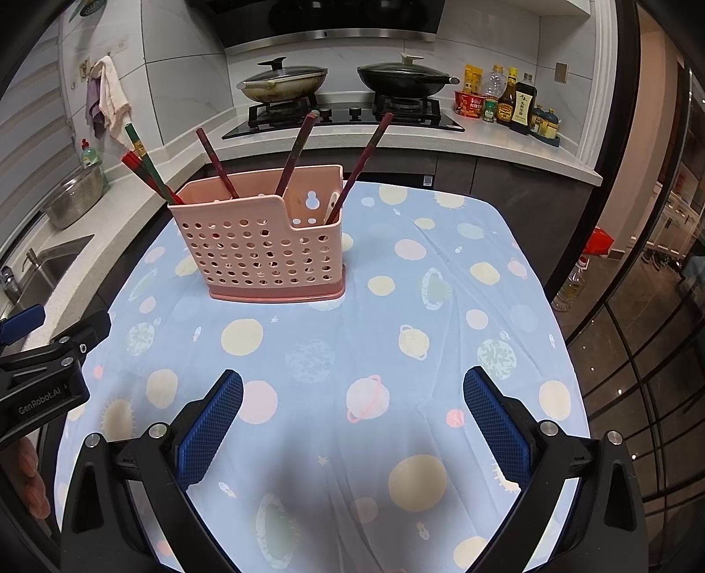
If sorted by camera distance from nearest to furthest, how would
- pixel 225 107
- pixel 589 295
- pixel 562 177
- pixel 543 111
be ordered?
pixel 562 177, pixel 543 111, pixel 225 107, pixel 589 295

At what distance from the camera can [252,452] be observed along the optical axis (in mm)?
209

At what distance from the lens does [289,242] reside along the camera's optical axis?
0.871 ft

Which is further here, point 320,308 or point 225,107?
point 225,107

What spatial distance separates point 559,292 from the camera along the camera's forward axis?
113.0 cm

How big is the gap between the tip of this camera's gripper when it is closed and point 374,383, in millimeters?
138

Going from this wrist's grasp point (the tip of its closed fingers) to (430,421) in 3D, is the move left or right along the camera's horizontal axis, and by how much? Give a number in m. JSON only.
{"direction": "right", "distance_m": 0.070}

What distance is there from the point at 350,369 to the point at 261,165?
65.9 cm

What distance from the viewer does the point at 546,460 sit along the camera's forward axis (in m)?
0.048

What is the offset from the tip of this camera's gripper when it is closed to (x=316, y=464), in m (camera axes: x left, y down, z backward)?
(0.034, 0.110, -0.076)

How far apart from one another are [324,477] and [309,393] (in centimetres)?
8.3

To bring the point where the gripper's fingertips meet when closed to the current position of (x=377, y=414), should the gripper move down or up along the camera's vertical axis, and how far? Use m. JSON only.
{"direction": "down", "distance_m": 0.073}

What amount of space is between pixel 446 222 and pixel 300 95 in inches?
28.18

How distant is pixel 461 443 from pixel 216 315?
31.1cm

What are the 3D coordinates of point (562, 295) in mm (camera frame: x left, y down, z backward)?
(-1096, -7, -1138)

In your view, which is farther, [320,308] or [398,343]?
[320,308]

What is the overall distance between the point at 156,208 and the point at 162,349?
1.282 feet

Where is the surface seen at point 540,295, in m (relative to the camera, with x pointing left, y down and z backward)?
(-0.270, -0.001, -0.330)

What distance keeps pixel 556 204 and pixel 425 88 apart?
587 millimetres

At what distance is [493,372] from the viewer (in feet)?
0.849

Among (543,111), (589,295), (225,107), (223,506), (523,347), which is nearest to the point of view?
(223,506)

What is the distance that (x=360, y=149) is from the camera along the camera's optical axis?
0.648 metres

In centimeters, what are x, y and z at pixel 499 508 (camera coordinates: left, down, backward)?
(-13.1, 19.2, -16.4)

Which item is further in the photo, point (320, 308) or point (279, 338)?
point (320, 308)

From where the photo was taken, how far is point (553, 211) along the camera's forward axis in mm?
738

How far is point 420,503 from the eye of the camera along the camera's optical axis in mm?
178

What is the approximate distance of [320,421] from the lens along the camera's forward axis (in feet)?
0.761
